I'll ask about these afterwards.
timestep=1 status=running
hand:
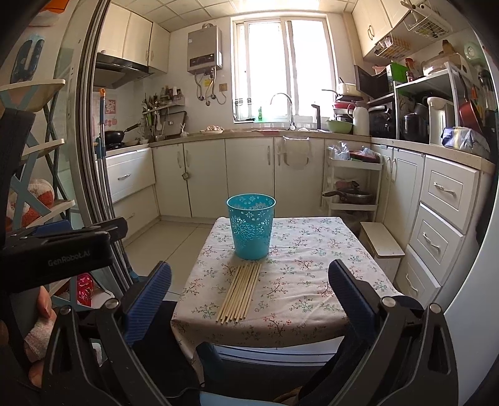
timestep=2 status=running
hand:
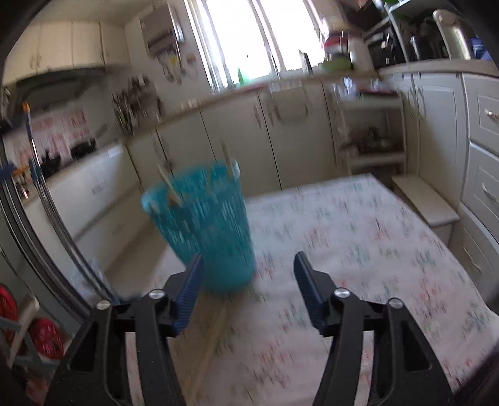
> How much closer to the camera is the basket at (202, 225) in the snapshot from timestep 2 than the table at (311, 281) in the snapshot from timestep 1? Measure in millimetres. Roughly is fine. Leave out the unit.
230
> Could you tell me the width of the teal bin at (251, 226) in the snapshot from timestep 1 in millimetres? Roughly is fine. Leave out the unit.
111
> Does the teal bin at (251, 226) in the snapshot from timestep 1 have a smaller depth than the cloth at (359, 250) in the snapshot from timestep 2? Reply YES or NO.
NO
